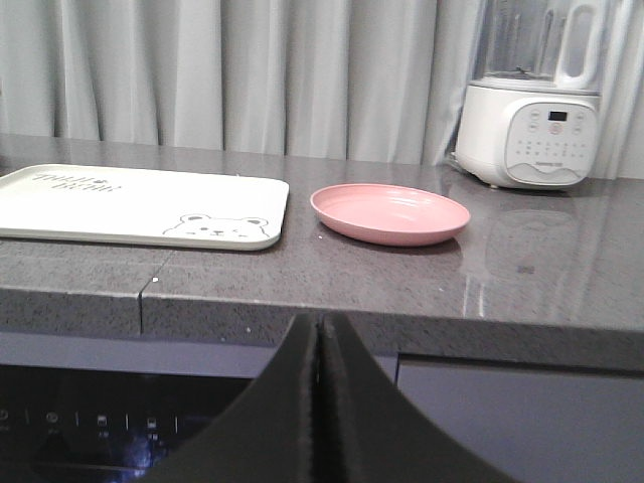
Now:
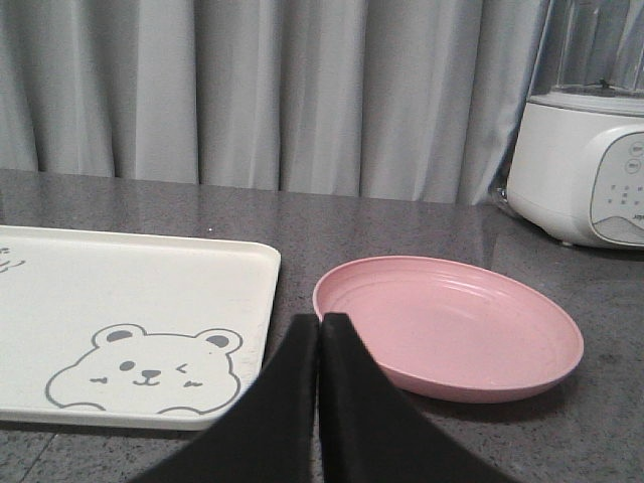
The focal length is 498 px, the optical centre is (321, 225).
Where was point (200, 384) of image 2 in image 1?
[247, 236]
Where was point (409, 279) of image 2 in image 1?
[373, 198]
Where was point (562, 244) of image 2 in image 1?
[491, 186]
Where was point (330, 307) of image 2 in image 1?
[322, 208]
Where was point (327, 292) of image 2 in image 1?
[319, 201]
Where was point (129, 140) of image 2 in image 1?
[170, 117]
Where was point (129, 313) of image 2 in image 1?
[197, 209]
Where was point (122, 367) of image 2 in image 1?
[201, 229]
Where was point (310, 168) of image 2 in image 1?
[308, 139]
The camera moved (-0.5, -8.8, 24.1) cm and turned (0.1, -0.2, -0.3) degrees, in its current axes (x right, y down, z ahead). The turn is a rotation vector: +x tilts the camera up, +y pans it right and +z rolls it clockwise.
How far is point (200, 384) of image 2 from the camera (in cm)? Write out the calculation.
In image 1: (247, 236)
Lens distortion: small
With the camera's turn undone = (247, 236) rotated by (-0.1, 0.2, 0.3) degrees = (249, 236)
Disparity in y = 236 - 384 = -148 px
Pixels from centre = 236 - 225 = 11 px
Depth = (focal length · move down - pixels from centre · move ahead) / disparity = (498 · (-8.8) - 11 · 24.1) / (-148) = (-4382.4 - 265.1) / (-148) = -4647.5 / (-148) = 31.4 cm
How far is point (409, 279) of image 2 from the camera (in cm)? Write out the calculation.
In image 1: (373, 198)
Lens distortion: small
With the camera's turn undone = (373, 198) rotated by (-0.1, 0.2, 0.3) degrees = (375, 199)
Disparity in y = 199 - 279 = -80 px
Pixels from centre = 199 - 225 = -26 px
Depth = (focal length · move down - pixels from centre · move ahead) / disparity = (498 · (-8.8) - (-26) · 24.1) / (-80) = (-4382.4 - (-626.6)) / (-80) = -3755.8 / (-80) = 46.9 cm
